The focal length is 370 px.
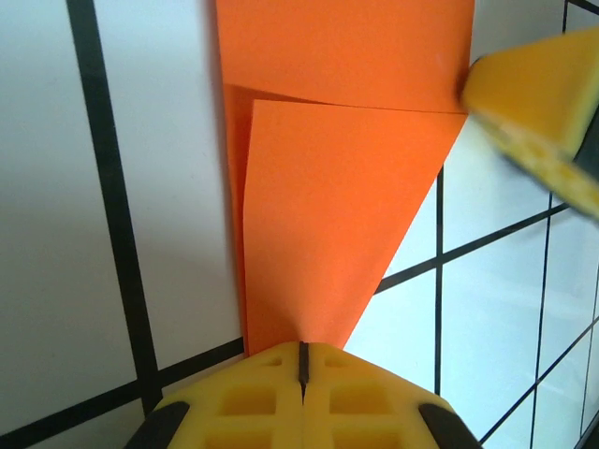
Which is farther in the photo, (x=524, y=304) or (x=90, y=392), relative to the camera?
(x=524, y=304)

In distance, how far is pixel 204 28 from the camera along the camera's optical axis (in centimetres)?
7.0

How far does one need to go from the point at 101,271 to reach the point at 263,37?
0.056 m

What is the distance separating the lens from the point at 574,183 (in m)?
0.112

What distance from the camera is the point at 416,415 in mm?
60

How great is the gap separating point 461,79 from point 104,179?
0.114m

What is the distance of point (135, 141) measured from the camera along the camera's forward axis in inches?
2.57

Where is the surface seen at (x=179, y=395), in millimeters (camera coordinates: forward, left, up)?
(67, 22, -31)

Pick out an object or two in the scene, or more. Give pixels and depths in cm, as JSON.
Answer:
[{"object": "table", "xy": [56, 234], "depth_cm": 6.0}]

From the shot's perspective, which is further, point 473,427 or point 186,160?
point 473,427

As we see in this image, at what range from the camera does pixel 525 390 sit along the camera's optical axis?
0.200m

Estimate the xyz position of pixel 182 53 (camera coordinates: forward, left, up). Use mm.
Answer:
(68, 21, 32)

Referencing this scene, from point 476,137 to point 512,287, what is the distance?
0.080m

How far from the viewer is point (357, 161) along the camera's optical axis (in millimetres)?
98

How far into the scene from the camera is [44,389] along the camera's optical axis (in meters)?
0.062

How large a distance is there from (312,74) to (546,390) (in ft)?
0.793

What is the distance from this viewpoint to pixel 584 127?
0.312 ft

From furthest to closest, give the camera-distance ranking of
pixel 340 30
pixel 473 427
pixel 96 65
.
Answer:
pixel 473 427
pixel 340 30
pixel 96 65
